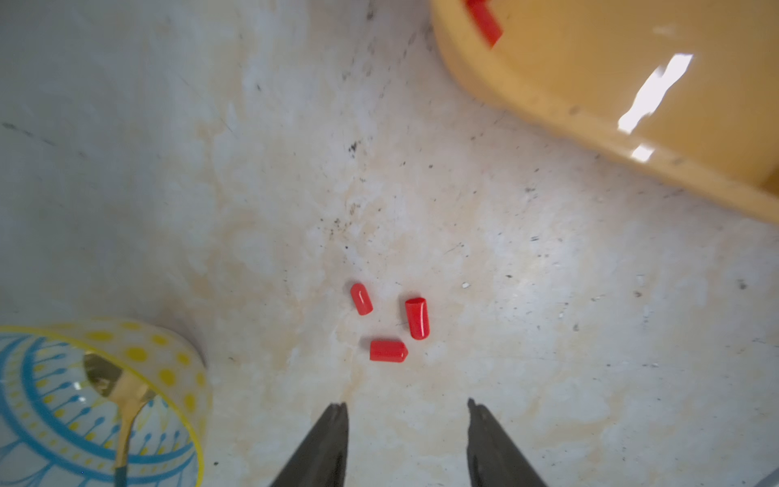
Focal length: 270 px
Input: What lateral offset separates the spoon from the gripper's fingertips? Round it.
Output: 6 inches left
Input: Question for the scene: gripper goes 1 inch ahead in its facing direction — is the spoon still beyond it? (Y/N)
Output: Y
